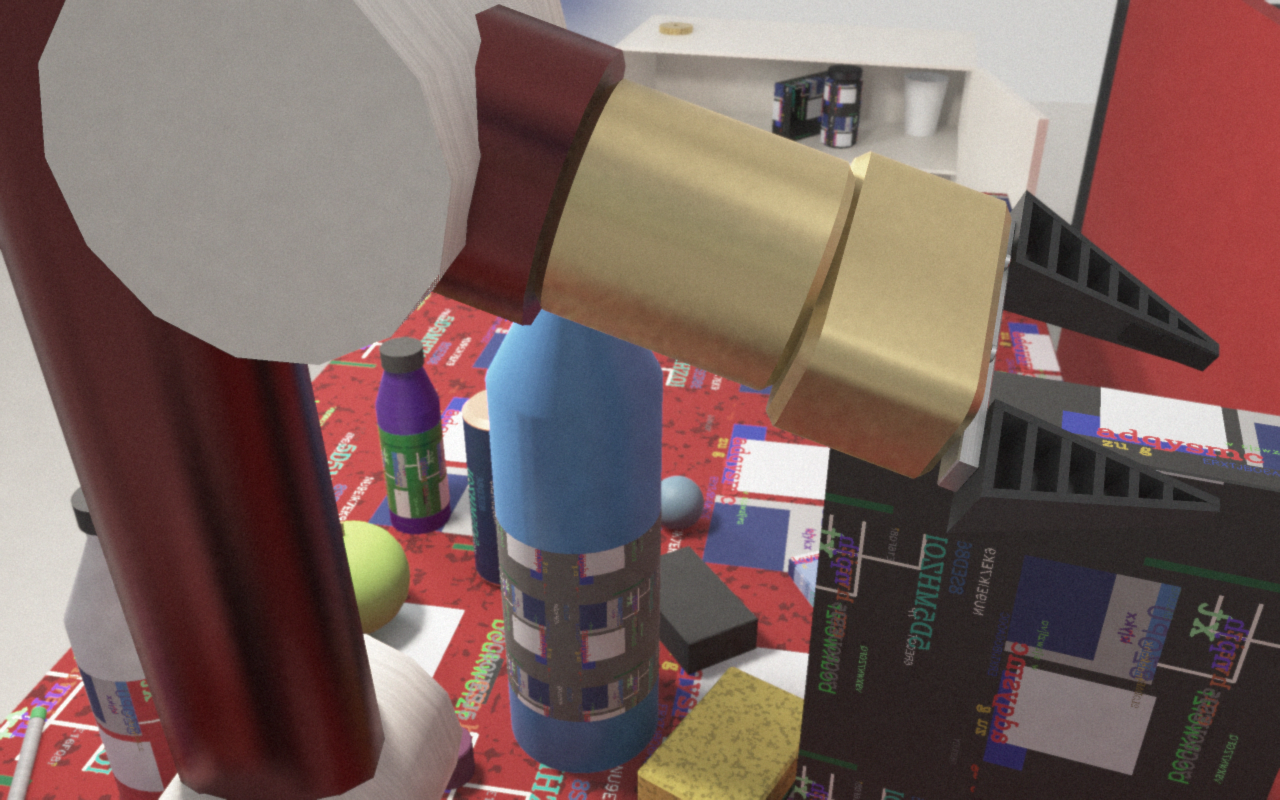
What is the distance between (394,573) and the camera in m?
0.709

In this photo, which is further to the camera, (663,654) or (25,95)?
(663,654)

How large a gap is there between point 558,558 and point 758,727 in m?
0.163

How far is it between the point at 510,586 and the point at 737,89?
1.642 metres

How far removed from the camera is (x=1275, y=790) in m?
0.754

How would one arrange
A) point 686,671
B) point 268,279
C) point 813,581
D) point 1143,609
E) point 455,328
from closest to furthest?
point 268,279 → point 1143,609 → point 686,671 → point 813,581 → point 455,328

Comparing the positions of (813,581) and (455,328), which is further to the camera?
(455,328)

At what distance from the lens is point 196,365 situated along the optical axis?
0.340 metres

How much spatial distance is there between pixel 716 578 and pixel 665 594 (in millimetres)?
38

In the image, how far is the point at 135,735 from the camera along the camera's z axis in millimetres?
538

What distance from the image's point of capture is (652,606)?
60.4 cm

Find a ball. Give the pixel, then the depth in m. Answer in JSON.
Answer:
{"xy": [680, 503], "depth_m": 0.809}

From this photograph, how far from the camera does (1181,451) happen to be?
395mm

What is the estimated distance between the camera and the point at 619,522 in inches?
21.81

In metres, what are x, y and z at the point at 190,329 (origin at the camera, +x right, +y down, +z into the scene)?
(-0.118, -0.019, 0.294)

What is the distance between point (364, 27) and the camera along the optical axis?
0.244 meters

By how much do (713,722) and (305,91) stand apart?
464mm

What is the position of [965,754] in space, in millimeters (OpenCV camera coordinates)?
(138, 150, 475)
